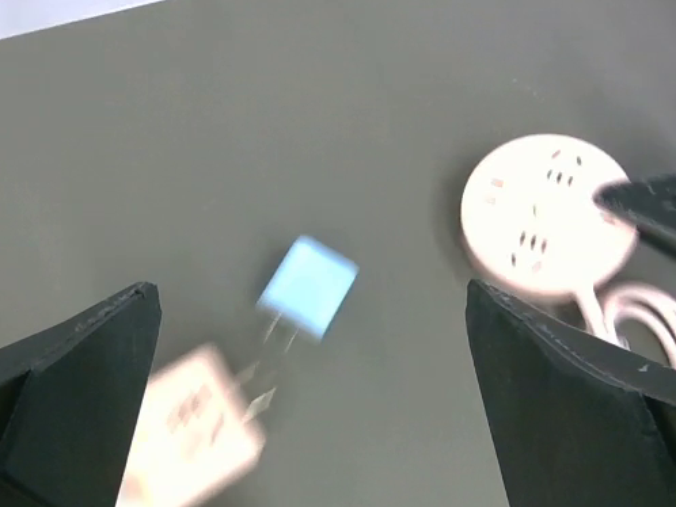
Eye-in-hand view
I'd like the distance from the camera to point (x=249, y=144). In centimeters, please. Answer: About 35.9 cm.
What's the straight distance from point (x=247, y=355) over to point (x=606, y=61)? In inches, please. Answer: Estimated: 15.0 in.
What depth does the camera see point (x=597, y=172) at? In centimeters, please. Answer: Approximately 35.7 cm.
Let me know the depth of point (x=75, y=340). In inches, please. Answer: Estimated at 3.8 in.
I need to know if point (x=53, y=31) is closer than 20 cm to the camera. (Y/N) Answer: N
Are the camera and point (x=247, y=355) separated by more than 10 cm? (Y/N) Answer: Y
